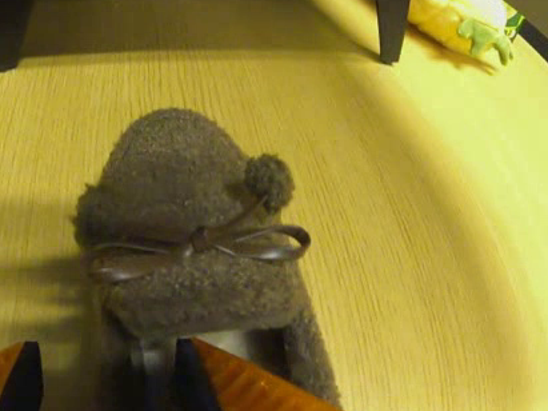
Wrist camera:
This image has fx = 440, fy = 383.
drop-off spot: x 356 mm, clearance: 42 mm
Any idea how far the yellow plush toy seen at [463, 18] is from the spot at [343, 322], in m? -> approx. 0.336 meters
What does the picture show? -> A brown fuzzy slipper with a bow and pom-poms sits on a light wood-grain surface, with orange and black gripper fingers at the bottom edge and a yellow and green object in the top right corner.
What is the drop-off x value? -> 356 mm
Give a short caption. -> Fuzzy slipper near a gripper
